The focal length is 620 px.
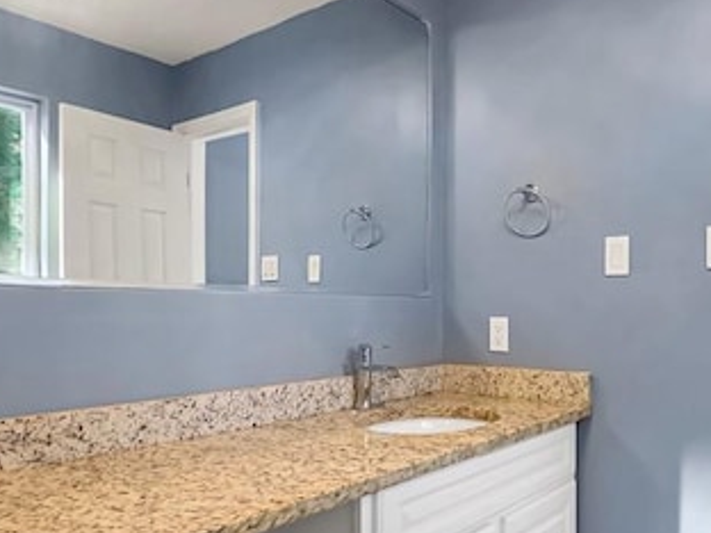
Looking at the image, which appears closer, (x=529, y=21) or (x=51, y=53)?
(x=51, y=53)

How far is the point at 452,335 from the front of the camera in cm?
218

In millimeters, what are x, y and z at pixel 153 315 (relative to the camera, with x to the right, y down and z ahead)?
(-436, 116, 1458)

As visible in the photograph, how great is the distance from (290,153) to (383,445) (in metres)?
0.89

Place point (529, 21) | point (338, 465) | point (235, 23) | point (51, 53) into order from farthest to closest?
point (529, 21), point (235, 23), point (51, 53), point (338, 465)

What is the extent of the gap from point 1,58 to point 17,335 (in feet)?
1.73

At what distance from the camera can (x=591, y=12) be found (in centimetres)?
189

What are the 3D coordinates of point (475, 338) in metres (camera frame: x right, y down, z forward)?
(0.43, 0.26, 2.11)

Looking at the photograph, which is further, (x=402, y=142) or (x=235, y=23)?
(x=402, y=142)

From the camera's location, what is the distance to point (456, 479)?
1.29m

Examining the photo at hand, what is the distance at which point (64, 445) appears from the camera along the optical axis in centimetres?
128

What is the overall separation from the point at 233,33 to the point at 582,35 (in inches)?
40.9

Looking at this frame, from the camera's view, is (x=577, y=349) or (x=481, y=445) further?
(x=577, y=349)

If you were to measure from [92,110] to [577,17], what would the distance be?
1414mm

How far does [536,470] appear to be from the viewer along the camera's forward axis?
62.3 inches

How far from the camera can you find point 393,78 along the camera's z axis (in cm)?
215

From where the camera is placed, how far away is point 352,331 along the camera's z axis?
189 centimetres

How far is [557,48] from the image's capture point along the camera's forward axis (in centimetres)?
196

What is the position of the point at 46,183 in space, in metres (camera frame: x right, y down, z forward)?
(-0.59, -0.16, 1.34)

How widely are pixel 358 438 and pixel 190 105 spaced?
0.90 metres

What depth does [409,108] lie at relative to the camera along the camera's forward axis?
219 cm

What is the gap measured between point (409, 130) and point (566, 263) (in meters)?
0.72

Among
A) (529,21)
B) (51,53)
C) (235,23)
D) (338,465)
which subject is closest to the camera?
(338,465)
